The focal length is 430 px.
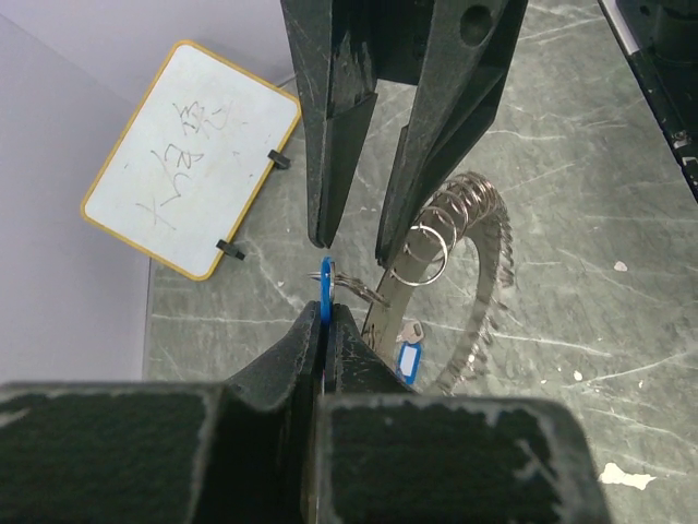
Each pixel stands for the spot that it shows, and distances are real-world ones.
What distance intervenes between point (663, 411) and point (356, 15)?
0.38 m

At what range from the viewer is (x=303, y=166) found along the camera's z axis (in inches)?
24.18

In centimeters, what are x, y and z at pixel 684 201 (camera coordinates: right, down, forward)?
(29.9, -5.6, 37.6)

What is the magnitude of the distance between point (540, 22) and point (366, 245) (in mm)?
334

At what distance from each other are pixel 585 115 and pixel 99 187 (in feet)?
2.05

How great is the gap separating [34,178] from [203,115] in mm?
253

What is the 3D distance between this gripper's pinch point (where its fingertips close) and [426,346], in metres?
0.32

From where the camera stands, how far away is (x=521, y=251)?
43.1 centimetres

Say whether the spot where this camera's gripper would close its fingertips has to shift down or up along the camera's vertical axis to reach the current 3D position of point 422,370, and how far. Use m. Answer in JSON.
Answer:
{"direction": "down", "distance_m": 0.091}

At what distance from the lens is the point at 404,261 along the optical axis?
16.9 centimetres

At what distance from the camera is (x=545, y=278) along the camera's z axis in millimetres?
412

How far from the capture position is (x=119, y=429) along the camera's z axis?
1.28 inches

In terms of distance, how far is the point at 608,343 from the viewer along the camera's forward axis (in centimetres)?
37.2

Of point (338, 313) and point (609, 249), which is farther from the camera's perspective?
point (609, 249)

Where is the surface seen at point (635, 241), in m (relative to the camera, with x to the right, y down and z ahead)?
(0.262, -0.021, 0.385)

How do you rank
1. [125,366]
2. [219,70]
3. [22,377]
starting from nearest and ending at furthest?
1. [22,377]
2. [219,70]
3. [125,366]

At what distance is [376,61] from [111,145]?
69.6 centimetres

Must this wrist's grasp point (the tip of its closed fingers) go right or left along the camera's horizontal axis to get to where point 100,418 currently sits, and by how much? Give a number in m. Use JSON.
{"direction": "left", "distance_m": 0.021}

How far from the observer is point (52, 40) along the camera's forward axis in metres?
0.65

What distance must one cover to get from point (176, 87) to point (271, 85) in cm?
13.7

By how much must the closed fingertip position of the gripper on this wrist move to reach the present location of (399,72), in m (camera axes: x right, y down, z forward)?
(0.020, -0.096, 0.022)

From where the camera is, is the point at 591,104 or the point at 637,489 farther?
the point at 591,104

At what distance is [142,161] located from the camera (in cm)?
60.7

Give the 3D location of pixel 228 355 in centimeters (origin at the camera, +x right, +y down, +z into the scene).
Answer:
(-16.1, 12.2, 57.6)

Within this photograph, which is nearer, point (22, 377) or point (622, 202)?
point (622, 202)

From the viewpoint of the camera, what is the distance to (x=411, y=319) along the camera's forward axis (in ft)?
1.53

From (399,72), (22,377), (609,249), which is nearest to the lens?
(399,72)
